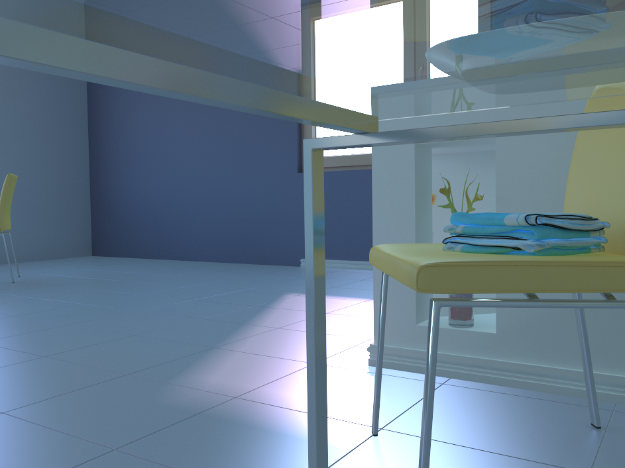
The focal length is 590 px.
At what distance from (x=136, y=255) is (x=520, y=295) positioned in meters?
4.55

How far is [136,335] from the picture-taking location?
6.95 feet

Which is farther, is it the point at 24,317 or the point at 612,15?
the point at 24,317

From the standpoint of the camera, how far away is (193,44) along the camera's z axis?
1.42 feet

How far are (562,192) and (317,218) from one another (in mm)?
804

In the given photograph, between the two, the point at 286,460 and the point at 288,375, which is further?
the point at 288,375

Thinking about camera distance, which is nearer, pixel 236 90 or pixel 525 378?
pixel 236 90

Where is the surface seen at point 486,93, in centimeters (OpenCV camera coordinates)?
(19, -15, 64)

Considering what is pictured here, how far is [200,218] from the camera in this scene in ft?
16.4

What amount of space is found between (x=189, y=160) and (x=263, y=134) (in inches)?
32.0

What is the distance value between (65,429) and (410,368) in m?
0.87

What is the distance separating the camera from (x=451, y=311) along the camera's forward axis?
1.57 meters

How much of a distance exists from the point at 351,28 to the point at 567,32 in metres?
0.16

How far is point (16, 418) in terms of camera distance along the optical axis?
129cm

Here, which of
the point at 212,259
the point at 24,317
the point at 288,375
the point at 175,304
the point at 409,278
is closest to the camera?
the point at 409,278

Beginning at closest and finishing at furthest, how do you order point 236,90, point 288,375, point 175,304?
point 236,90, point 288,375, point 175,304

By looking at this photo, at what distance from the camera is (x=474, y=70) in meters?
0.53

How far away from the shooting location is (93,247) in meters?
5.80

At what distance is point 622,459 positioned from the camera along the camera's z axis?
105 cm

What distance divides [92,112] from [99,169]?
565mm

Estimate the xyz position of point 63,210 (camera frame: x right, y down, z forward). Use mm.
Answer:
(-2360, -220, 5546)

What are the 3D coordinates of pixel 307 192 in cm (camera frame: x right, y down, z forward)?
(-1, -6, 83)

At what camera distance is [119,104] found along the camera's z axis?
5494mm
